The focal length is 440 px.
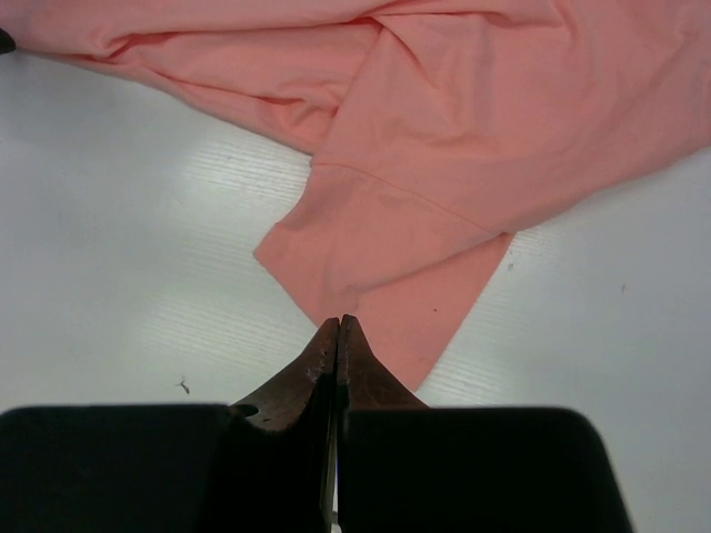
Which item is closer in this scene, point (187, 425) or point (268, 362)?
point (187, 425)

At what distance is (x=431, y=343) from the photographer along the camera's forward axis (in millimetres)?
352

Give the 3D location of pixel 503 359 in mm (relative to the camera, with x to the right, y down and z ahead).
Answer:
(117, 72, 352)

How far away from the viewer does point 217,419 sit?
3.4 centimetres

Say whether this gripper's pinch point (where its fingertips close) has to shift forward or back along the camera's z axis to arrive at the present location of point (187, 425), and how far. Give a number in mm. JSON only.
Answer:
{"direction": "back", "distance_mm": 116}

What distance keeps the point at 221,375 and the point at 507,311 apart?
0.791 feet

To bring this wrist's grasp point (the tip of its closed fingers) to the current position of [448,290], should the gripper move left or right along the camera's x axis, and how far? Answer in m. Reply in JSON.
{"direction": "right", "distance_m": 0.077}

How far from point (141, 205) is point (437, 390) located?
289 millimetres

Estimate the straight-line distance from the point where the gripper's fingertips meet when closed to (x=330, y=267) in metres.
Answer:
0.204

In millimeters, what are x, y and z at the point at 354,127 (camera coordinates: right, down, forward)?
(-2, -110, 339)

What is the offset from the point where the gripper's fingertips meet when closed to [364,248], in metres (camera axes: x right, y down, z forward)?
(0.011, -0.036, 0.196)

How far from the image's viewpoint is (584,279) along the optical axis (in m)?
0.345

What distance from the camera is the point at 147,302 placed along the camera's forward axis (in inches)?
14.57

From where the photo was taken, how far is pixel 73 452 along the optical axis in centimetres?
3.2

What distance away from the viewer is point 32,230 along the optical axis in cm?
37.4

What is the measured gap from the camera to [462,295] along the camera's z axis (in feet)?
1.146

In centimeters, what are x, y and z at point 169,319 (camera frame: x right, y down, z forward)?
(-15.9, 4.2, 37.0)

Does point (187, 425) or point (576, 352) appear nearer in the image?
point (187, 425)

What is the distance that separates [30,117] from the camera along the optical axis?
36.9 cm

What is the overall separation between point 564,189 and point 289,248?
0.724 feet

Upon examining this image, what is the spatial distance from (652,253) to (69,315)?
484 millimetres

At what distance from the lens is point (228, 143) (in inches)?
14.12

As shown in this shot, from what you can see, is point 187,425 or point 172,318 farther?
point 172,318

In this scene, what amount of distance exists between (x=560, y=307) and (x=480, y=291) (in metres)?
0.065

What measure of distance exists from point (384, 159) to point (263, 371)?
199 mm
